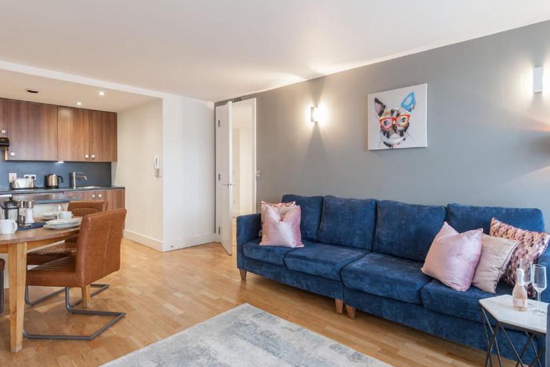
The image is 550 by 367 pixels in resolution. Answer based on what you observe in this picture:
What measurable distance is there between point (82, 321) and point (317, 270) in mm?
2079

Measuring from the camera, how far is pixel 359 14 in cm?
233

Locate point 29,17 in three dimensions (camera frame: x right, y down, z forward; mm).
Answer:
(-1946, -1319, 2468)

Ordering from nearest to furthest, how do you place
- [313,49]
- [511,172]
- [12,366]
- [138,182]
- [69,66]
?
[12,366] < [511,172] < [313,49] < [69,66] < [138,182]

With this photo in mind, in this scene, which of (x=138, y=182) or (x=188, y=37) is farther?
(x=138, y=182)

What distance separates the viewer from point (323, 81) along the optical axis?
383cm

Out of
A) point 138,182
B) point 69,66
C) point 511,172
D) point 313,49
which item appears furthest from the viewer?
point 138,182

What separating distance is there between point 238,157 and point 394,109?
20.0 feet

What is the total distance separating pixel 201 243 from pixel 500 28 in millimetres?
4913

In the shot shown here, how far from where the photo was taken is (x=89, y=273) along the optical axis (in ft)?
8.12

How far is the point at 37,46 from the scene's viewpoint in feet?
9.94

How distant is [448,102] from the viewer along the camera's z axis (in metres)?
2.84

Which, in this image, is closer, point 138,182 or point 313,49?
point 313,49

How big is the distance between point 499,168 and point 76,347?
368cm

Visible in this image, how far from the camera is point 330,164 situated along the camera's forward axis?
3.80 meters

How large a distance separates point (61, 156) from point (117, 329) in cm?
414

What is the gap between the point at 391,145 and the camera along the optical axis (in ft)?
10.5

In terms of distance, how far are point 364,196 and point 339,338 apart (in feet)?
5.29

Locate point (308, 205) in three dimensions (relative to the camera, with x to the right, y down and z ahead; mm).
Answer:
(414, 264, 3689)

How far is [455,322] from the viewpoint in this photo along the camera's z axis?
6.79 ft

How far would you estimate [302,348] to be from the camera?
2243mm

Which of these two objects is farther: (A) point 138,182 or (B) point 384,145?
(A) point 138,182

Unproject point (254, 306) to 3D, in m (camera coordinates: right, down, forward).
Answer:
(-0.19, 1.17, 2.93)
